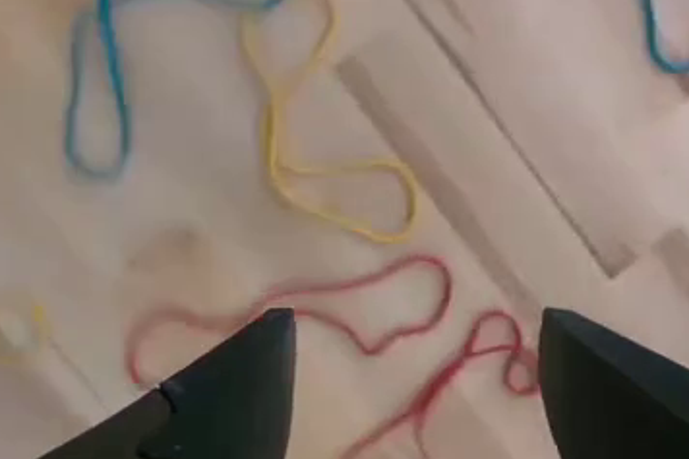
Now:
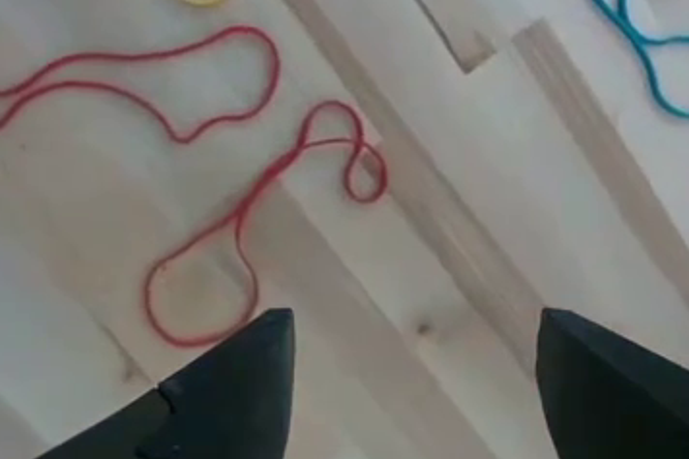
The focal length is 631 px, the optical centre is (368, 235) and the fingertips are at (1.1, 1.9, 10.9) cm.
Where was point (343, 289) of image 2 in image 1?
out of view
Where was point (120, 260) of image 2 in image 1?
[320, 452]
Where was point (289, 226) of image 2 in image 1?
[459, 418]
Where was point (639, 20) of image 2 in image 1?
out of view
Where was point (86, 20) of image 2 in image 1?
[295, 260]
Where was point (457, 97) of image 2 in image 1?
[602, 300]
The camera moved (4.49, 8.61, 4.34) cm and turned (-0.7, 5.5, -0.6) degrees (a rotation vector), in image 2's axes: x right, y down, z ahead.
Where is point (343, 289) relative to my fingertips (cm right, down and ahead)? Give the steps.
Same point in image 1: out of view, so can't triangulate
Depth ≈ 26.2 cm
Right of the camera = (x − centre x) × depth ÷ focal length = (343 − 368) × 26.2 ÷ 631 = -1.0 cm
Down from the camera = (y − centre y) × depth ÷ focal length = (289 − 235) × 26.2 ÷ 631 = 2.2 cm
From the fingertips = (right, down, depth) − fingertips = (-1.0, 2.2, 26.2) − (1.1, 1.9, 10.9) = (-2.1, 0.3, 15.3) cm
Between the fingers? no
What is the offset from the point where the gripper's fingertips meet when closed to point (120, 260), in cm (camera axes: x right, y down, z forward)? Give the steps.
Same point in image 1: (320, 452)
Lens distortion: small
Corrected for the turn = (320, 452) rotated by (0.7, -5.5, 0.6) degrees = (257, 445)
Shift in y = 445 − 260 = 185 px
Pixels from centre = 445 − 235 = 210 px
Depth = (focal length × move down − pixels from centre × move ahead) ÷ shift = (631 × 8.61 − 210 × 4.34) ÷ 185 = (5432.91 − 911.4) ÷ 185 = 4521.51 ÷ 185 = 24.4 cm
Right of the camera = (x − centre x) × depth ÷ focal length = (120 − 368) × 24.4 ÷ 631 = -9.6 cm
Down from the camera = (y − centre y) × depth ÷ focal length = (260 − 235) × 24.4 ÷ 631 = 1.0 cm
From the fingertips = (right, down, depth) − fingertips = (-9.6, 1.0, 24.4) − (1.1, 1.9, 10.9) = (-10.7, -0.9, 13.5) cm
Between the fingers? no
